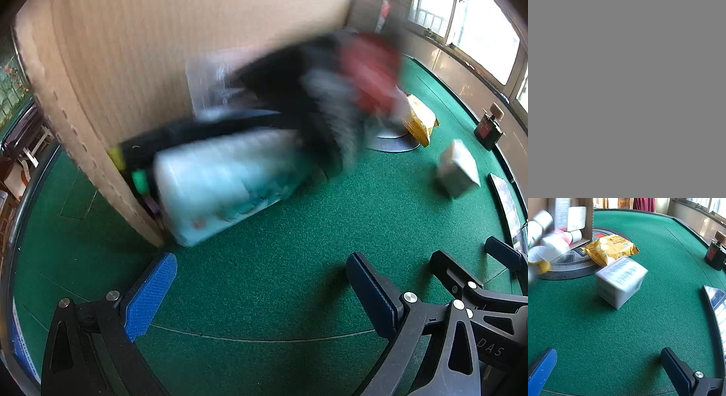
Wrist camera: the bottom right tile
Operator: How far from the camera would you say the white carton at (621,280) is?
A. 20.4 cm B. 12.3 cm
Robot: B
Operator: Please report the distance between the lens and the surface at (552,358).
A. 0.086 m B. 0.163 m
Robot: A
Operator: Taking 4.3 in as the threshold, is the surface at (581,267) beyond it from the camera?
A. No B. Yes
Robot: B
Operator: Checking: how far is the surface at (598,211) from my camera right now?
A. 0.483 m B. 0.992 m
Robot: A
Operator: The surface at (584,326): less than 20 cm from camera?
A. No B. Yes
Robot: B
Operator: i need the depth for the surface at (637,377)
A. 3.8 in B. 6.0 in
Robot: A
